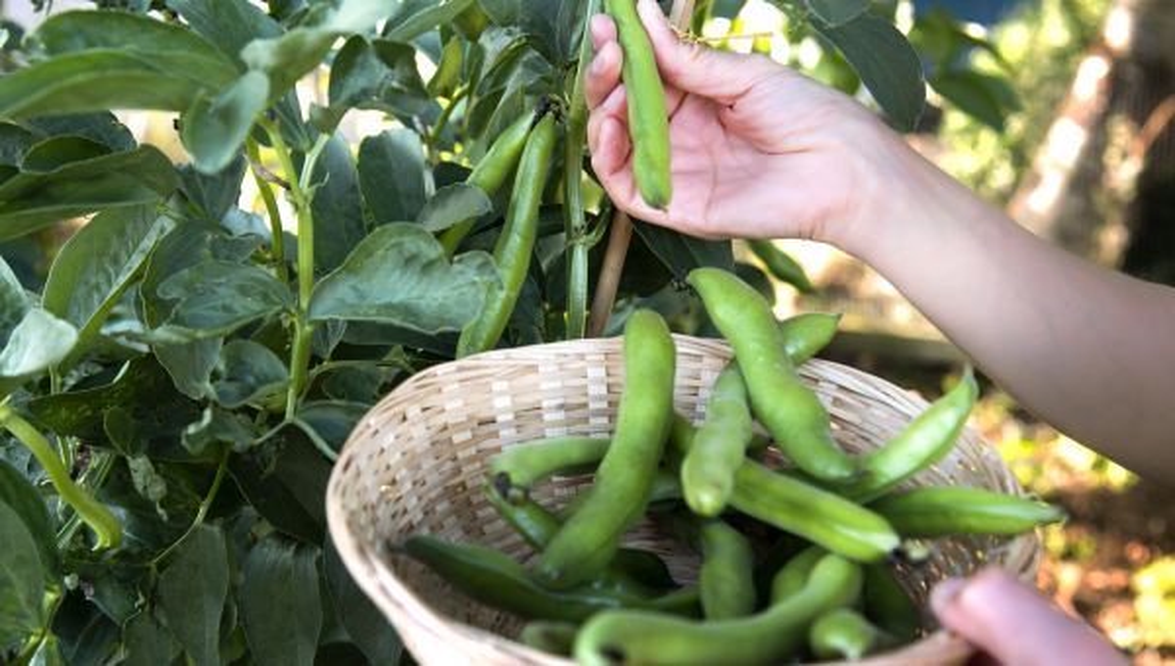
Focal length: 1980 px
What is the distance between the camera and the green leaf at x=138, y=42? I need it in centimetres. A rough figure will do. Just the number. 88
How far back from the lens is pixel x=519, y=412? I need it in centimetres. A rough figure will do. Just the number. 100
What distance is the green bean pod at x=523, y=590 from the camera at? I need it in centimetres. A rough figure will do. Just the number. 87
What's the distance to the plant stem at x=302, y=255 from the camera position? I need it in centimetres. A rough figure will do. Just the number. 94
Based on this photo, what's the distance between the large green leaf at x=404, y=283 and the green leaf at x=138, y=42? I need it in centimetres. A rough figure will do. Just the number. 16
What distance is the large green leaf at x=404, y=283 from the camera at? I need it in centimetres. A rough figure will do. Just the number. 93
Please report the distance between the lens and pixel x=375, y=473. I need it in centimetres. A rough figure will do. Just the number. 91
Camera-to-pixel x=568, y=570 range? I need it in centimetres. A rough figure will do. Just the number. 87
